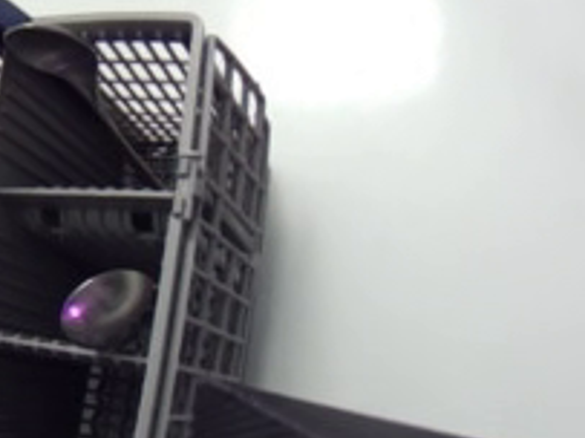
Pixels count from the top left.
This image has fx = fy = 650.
By my estimate, pixel (497, 165) is 293 millimetres from the camera.
The camera is separated from pixel (105, 327) by 168 millimetres.
The scene depth at pixel (462, 355) is 273 millimetres.
